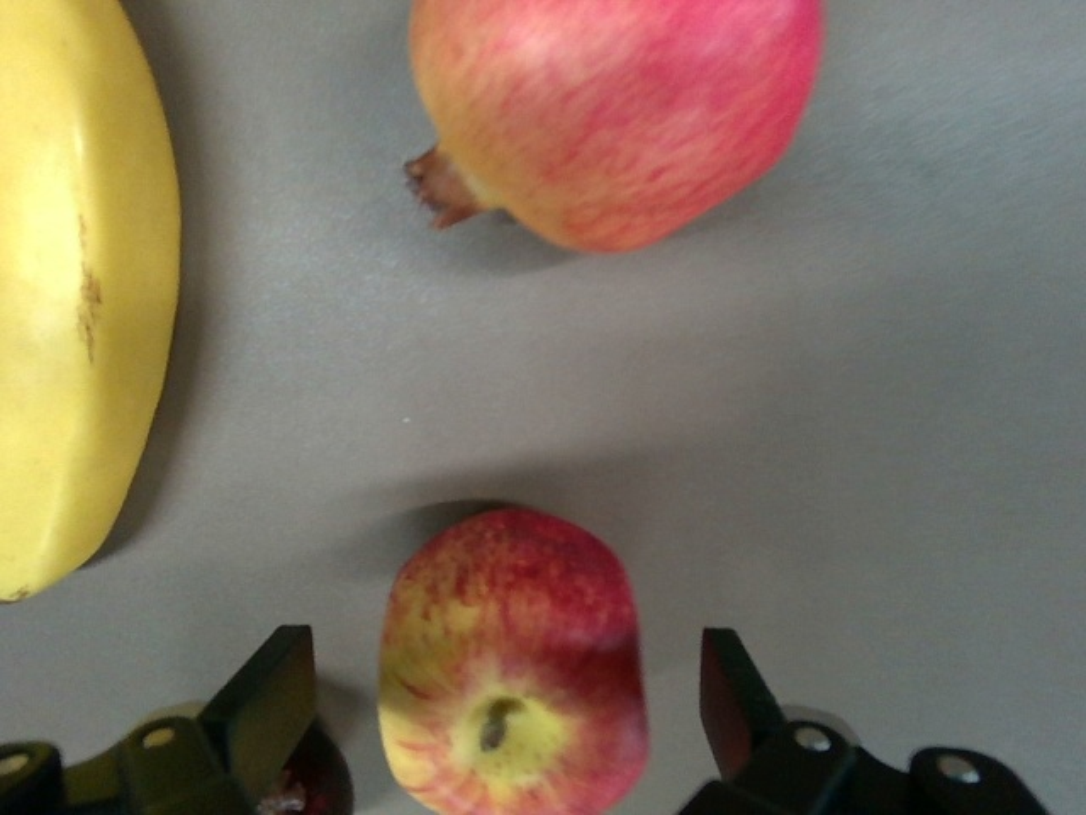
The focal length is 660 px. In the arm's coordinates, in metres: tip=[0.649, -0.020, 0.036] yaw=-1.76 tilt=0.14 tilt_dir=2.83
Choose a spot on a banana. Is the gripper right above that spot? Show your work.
Banana: at (89, 174)
Going straight down, the gripper lands at: (507, 663)
Error right in the picture: about -0.087 m
Error up in the picture: about 0.119 m
Picture right, in the arm's axes = (cos(yaw), sin(yaw)) = (cos(-1.76), sin(-1.76)) = (-0.188, -0.982)
Picture up, in the arm's axes = (-sin(yaw), cos(yaw)) = (0.982, -0.188)
Move = error right * picture right + error up * picture up = -0.087 * (-0.188, -0.982) + 0.119 * (0.982, -0.188) = (0.133, 0.063) m
New position = tip + move = (0.649, -0.020) + (0.133, 0.063) = (0.782, 0.043) m
Length of the move = sqrt(0.133^2 + 0.063^2) = 0.147 m
Lined up (within 0.02 m)? 0.147 >= 0.02, so no
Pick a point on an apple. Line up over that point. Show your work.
Apple: at (511, 696)
Going straight down, the gripper lands at: (507, 663)
Error right in the picture: about 0.003 m
Error up in the picture: about 0.006 m (as if seen from straight overhead; perspective puts the point's pixel below the landing spot)
Picture right, in the arm's axes = (cos(yaw), sin(yaw)) = (cos(-1.76), sin(-1.76)) = (-0.188, -0.982)
Picture up, in the arm's axes = (-sin(yaw), cos(yaw)) = (0.982, -0.188)
Move = error right * picture right + error up * picture up = 0.003 * (-0.188, -0.982) + 0.006 * (0.982, -0.188) = (0.005, -0.004) m
New position = tip + move = (0.649, -0.020) + (0.005, -0.004) = (0.654, -0.024) m
Length of the move = sqrt(0.005^2 + (-0.004)^2) = 0.006 m
Already lined up (within 0.02 m)? 0.006 < 0.02, so yes
